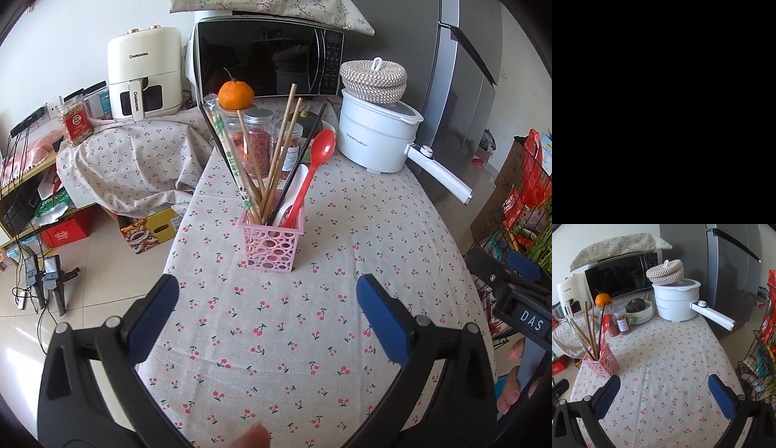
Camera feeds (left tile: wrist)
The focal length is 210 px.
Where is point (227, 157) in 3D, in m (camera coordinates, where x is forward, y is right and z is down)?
(0.235, -0.046, -0.067)

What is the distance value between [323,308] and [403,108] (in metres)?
0.53

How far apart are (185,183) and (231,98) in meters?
0.33

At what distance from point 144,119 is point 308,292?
1.971 ft

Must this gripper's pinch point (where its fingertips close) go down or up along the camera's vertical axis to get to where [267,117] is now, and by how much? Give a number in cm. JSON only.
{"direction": "up", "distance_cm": 22.2}

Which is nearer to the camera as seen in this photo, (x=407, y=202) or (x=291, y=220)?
(x=291, y=220)

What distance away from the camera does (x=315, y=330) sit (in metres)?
0.25

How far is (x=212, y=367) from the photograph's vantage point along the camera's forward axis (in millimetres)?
208

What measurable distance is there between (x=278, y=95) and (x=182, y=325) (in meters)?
0.63

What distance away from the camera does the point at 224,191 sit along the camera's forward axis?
1.430ft

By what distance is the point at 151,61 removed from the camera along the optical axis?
1.294ft

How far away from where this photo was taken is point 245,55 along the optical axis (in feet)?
1.45

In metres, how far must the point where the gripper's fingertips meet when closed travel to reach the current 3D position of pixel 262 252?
0.15

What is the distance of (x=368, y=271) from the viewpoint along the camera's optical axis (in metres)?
0.31

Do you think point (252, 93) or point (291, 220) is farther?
point (252, 93)

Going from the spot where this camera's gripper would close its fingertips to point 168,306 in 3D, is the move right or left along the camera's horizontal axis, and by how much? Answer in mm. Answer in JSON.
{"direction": "left", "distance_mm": 48}

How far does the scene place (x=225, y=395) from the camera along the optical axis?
18.2 cm

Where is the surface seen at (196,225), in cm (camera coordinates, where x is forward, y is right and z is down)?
(37.0, -12.6, 1.6)

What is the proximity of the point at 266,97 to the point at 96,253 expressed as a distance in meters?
0.87

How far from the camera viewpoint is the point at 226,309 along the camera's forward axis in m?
0.27

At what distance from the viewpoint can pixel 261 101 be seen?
59.2 centimetres

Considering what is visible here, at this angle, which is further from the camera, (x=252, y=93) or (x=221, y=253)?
(x=252, y=93)

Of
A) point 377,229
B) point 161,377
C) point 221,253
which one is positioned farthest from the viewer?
point 377,229

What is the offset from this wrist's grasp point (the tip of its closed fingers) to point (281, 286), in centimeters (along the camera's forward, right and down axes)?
(16.7, 2.2, 6.7)

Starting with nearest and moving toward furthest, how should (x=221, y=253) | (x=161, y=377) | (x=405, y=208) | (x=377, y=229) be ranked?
(x=161, y=377)
(x=221, y=253)
(x=377, y=229)
(x=405, y=208)

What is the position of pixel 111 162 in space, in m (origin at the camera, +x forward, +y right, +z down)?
(0.485, -0.455, -0.157)

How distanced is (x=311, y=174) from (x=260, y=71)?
43.6 centimetres
